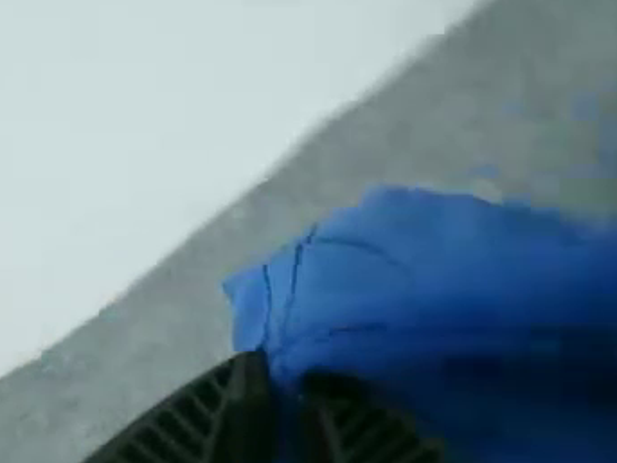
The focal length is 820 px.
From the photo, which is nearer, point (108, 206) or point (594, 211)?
point (594, 211)

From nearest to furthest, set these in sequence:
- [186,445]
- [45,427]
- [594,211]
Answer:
[186,445], [594,211], [45,427]

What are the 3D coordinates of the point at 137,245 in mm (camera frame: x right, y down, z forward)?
(-99, 8, 476)

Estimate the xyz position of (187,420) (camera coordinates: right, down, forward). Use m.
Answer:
(-0.017, 0.027, 0.116)

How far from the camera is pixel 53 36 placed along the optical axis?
1.352 ft

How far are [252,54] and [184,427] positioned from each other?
34.5 centimetres

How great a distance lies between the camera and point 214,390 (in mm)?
127

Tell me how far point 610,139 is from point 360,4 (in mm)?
145

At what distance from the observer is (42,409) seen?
1.531 ft

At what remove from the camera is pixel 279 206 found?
1.357 ft

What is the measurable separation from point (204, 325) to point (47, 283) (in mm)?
140

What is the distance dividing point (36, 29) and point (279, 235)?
157 millimetres

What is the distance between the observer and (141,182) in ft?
1.563

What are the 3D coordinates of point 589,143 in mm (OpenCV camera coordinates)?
(119, -37, 346)

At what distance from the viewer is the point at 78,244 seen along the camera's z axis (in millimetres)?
496

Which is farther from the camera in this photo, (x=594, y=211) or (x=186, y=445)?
(x=594, y=211)

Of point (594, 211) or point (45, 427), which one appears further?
point (45, 427)

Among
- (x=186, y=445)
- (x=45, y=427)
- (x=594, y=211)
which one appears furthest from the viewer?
(x=45, y=427)

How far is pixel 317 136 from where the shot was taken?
411 millimetres

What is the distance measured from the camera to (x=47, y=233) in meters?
0.497

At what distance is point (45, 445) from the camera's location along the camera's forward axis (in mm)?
454

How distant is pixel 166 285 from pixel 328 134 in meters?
0.121

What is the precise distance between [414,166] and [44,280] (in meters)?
0.255
